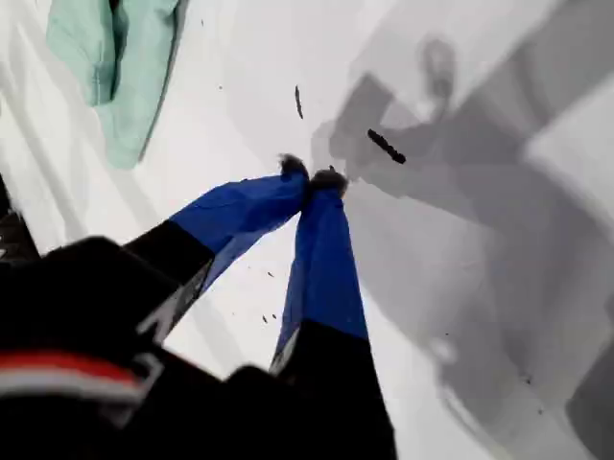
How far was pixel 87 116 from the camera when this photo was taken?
413mm

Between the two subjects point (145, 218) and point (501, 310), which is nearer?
point (501, 310)

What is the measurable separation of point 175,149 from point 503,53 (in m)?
0.216

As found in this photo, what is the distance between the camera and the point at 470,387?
0.176m

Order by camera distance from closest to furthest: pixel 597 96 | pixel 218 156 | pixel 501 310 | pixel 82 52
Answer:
pixel 597 96 → pixel 501 310 → pixel 218 156 → pixel 82 52

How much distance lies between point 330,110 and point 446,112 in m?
0.052

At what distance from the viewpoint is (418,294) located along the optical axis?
18.3cm

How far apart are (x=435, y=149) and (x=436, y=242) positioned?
1.33 inches

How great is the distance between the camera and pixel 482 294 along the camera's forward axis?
16.2 cm

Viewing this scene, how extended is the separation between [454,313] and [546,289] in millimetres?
36

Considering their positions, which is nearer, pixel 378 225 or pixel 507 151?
pixel 507 151

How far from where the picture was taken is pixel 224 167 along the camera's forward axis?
26.2 centimetres

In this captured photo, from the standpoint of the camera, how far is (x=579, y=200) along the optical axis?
0.131m

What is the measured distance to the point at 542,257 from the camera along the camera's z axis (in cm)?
14.3

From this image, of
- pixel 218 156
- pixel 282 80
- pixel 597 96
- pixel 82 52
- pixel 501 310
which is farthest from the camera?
pixel 82 52

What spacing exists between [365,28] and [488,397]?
0.139 metres

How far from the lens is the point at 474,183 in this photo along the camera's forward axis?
15.2 centimetres

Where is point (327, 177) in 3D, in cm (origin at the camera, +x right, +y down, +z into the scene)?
(1.0, -2.3, 20.2)

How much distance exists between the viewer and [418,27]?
0.152 m

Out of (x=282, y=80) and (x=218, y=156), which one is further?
(x=218, y=156)

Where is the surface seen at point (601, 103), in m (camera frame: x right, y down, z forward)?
(0.076, -0.032, 0.121)

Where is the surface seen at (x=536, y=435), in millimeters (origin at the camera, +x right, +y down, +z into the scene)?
(79, 70, 161)

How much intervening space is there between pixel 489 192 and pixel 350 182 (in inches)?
2.33
